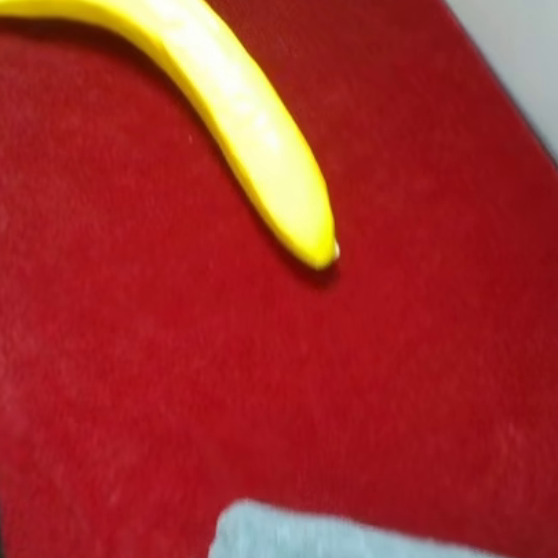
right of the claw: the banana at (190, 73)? No.
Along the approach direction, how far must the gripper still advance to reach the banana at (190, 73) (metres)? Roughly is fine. Around 0.26 metres.
